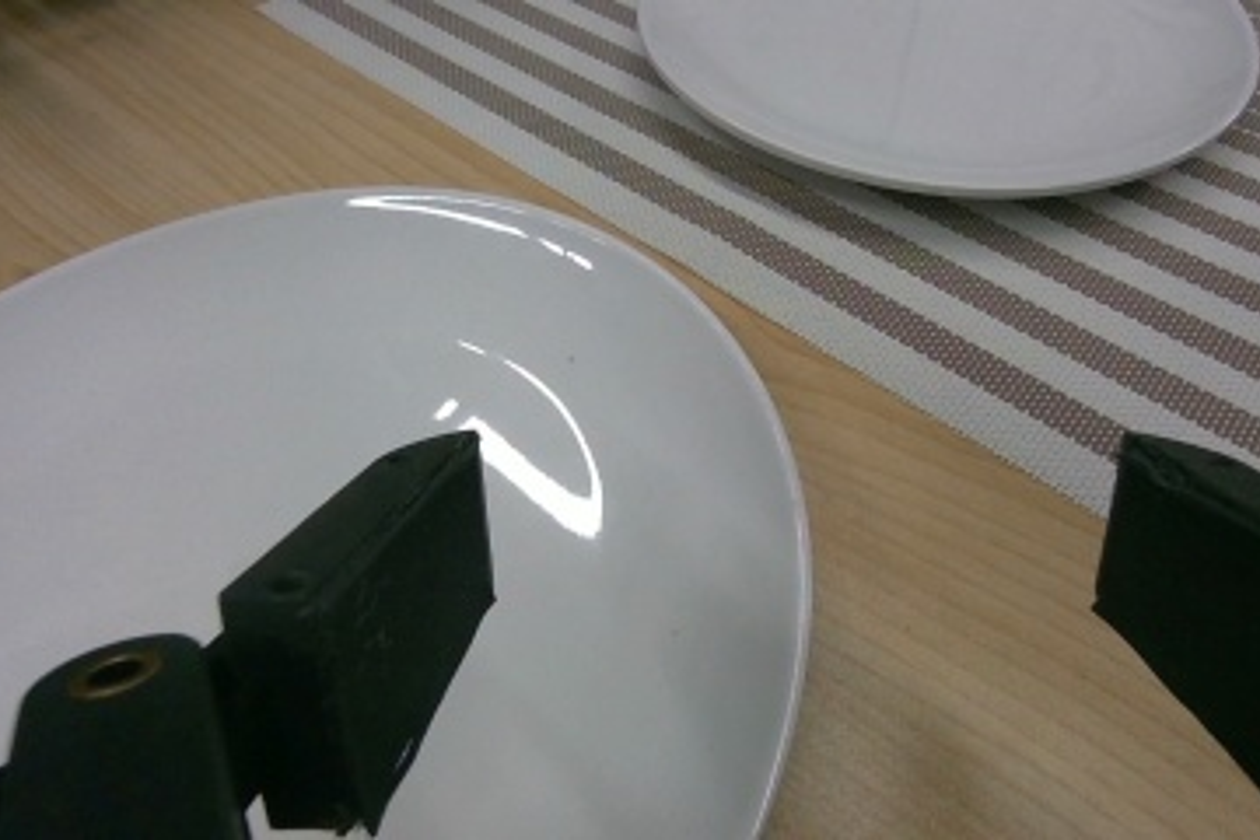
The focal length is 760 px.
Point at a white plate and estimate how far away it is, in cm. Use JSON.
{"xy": [953, 96], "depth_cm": 24.8}
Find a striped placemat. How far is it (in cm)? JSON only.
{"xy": [1219, 306], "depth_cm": 19.8}
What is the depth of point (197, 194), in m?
0.229
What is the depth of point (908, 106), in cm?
24.4
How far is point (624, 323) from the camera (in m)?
0.171
